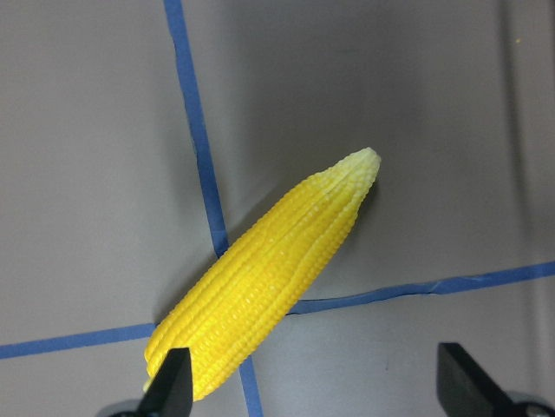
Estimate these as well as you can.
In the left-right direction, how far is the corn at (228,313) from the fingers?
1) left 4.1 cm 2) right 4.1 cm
1

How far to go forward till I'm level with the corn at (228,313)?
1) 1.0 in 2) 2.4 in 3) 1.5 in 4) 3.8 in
2

